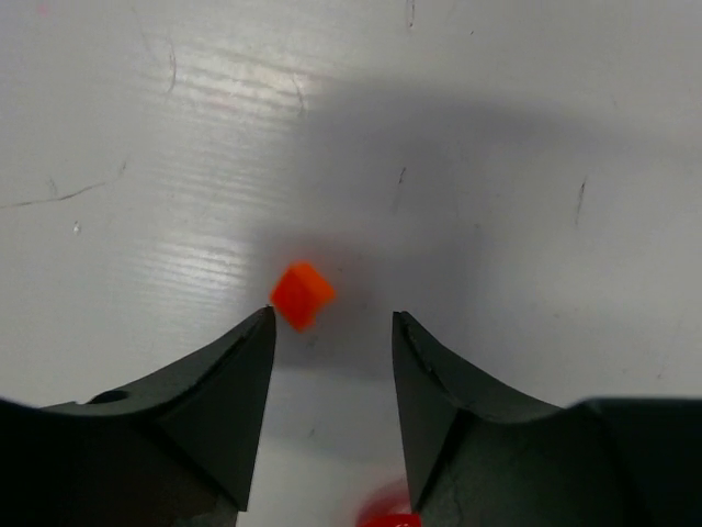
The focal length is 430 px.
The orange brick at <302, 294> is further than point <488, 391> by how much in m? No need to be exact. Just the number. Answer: 0.08
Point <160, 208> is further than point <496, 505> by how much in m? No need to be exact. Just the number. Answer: 0.09
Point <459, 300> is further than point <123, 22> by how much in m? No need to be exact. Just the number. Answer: 0.03
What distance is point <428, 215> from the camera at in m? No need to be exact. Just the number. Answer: 0.15
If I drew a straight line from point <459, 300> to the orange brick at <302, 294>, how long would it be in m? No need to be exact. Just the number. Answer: 0.06
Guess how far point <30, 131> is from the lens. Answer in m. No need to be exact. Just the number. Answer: 0.14
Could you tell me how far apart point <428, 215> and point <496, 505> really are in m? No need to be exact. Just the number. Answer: 0.11
